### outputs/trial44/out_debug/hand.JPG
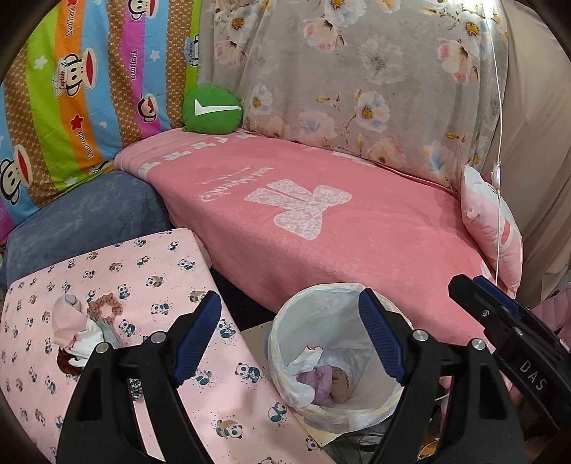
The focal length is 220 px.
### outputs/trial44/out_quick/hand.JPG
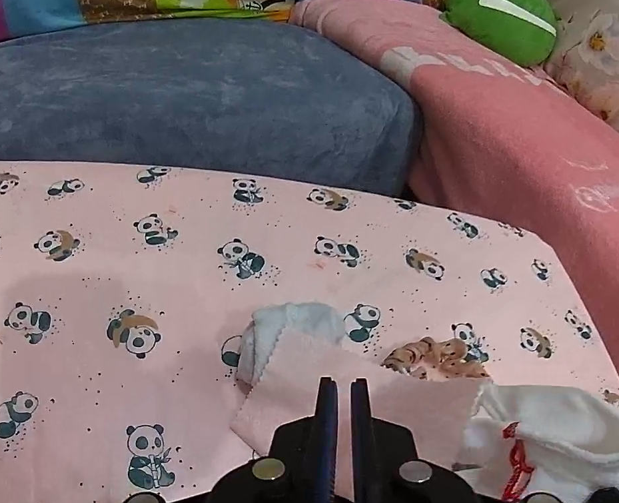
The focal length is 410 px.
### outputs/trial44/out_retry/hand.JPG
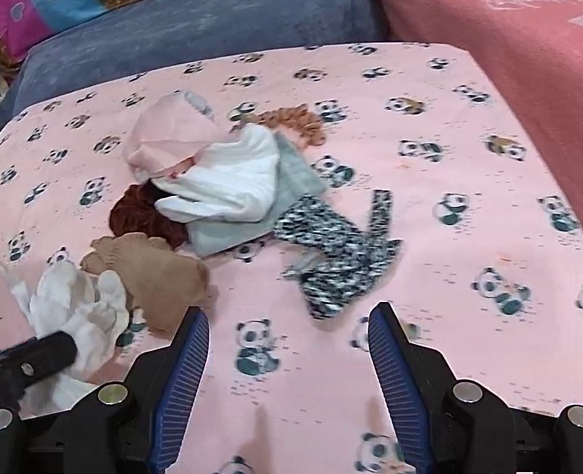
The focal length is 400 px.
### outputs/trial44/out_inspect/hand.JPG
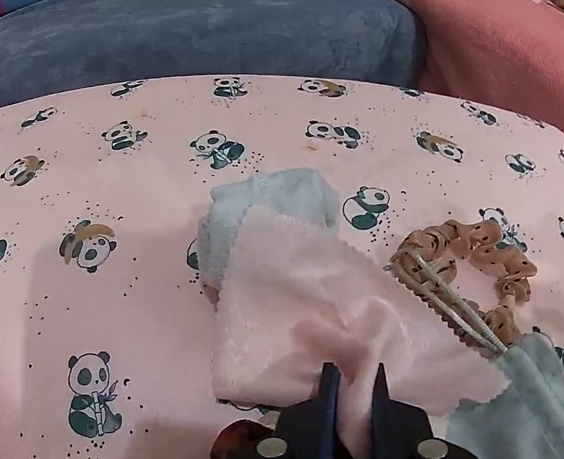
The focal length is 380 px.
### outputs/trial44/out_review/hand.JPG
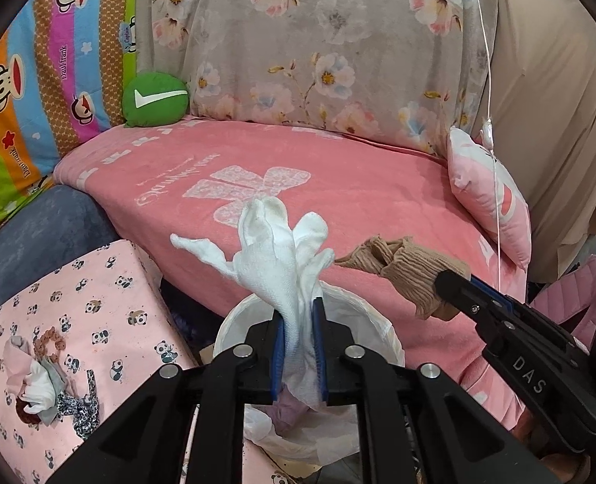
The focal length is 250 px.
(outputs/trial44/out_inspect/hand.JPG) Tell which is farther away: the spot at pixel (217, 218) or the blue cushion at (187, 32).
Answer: the blue cushion at (187, 32)
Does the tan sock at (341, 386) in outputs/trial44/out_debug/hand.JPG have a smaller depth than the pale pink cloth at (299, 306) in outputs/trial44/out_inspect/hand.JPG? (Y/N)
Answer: N
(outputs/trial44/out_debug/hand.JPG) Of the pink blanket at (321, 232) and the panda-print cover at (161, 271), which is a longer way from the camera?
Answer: the pink blanket
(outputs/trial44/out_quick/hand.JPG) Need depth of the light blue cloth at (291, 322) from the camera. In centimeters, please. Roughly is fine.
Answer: ~20 cm
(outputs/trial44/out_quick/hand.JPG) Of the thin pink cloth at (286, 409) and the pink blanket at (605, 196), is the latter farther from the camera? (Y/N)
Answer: Y
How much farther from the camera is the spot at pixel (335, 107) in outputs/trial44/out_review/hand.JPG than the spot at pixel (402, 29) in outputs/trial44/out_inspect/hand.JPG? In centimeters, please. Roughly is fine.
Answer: 27 cm
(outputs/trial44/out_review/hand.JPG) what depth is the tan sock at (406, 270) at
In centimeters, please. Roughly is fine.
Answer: ~14 cm
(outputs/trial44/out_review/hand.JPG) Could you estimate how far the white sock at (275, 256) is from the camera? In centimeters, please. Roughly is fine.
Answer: ~12 cm
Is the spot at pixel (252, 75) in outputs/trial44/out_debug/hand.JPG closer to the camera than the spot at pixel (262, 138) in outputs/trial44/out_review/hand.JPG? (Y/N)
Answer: N
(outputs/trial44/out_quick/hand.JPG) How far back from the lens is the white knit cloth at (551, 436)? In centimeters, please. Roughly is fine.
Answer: ~12 cm
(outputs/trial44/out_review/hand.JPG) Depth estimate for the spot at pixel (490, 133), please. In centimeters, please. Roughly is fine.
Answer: ~33 cm
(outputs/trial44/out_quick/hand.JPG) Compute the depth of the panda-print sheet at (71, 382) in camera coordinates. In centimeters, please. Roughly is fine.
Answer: ~19 cm
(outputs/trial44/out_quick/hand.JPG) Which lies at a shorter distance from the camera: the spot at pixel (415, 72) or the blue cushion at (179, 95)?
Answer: the blue cushion at (179, 95)
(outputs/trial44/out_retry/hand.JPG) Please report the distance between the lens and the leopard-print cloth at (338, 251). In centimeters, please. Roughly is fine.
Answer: ~22 cm
